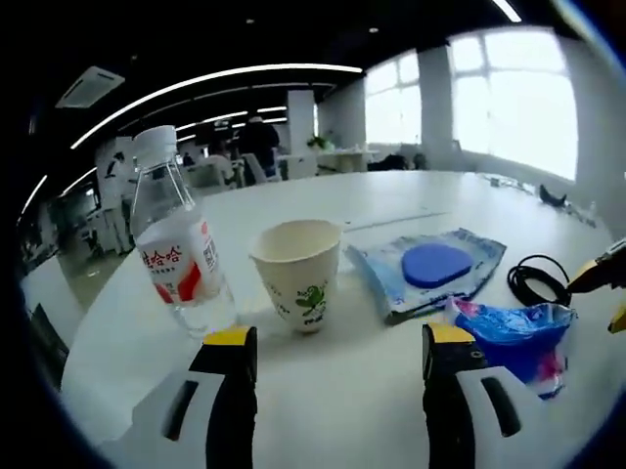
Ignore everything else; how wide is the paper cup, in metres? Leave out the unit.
0.057
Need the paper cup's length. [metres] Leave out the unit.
0.086
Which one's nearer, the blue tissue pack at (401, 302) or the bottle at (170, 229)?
bottle
